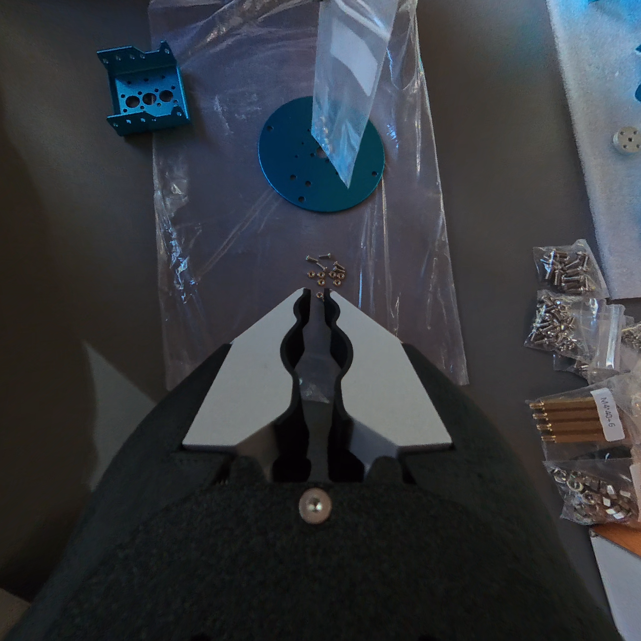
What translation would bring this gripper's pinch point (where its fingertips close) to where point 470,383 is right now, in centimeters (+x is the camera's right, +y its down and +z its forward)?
(9.2, 5.3, 1.1)

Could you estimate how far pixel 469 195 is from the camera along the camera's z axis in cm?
18.0

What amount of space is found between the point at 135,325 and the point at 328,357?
0.109 m

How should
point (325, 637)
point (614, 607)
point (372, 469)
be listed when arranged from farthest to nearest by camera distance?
point (614, 607) → point (372, 469) → point (325, 637)

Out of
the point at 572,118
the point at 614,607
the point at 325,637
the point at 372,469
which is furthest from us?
the point at 572,118

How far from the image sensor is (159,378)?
0.479 ft

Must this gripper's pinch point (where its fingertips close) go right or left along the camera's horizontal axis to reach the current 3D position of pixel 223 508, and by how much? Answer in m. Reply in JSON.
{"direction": "left", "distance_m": 0.017}

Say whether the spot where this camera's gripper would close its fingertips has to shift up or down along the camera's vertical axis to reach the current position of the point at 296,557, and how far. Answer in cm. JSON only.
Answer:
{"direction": "down", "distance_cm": 5.3}

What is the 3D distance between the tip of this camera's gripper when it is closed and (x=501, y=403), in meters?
0.130

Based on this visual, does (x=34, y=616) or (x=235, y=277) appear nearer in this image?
(x=34, y=616)

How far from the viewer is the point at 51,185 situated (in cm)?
15.3

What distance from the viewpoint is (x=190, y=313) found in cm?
15.2

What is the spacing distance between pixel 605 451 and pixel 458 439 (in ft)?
0.563

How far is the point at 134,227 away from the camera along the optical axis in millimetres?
155

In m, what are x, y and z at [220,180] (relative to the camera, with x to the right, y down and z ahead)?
(-0.061, -0.085, 0.164)

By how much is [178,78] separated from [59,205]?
0.340 feet

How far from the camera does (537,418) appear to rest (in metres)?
0.162

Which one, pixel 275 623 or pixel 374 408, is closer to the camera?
pixel 275 623

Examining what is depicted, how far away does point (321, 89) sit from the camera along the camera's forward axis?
11.3 cm

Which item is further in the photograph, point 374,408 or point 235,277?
point 235,277

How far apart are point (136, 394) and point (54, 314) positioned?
62 millimetres

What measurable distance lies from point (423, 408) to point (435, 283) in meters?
0.116

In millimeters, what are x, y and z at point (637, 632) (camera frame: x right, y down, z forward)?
(167, 164, 141)

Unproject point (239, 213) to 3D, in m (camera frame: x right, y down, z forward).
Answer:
(-0.049, -0.064, 0.162)

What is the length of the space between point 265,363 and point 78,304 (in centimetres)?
13.1

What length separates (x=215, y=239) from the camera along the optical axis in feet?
0.522

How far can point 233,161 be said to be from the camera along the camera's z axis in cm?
16.6
